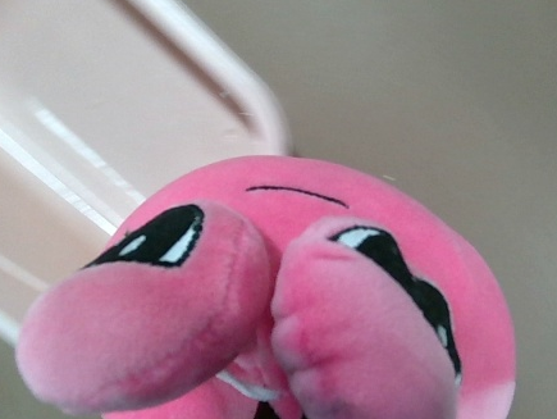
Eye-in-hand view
### Compute the depth of the point at [144, 135] in camera coordinates. Measure in centimeters. No need to be exact. Return JSON.
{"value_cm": 43}

### i need the depth for the point at [191, 342]
Measure in centimeters. No need to be exact. Return JSON.
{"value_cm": 10}

### Give me the range from the camera to the point at [379, 251]. Measure in centimeters. No need to be exact. Return JSON.
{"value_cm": 11}

### Depth estimate for the point at [206, 274], please. Measure in centimeters. No need to be exact. Return JSON.
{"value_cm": 11}

### distance from camera to the point at [146, 112]? Measure in centimeters. No need to be exact. Return JSON.
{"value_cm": 43}

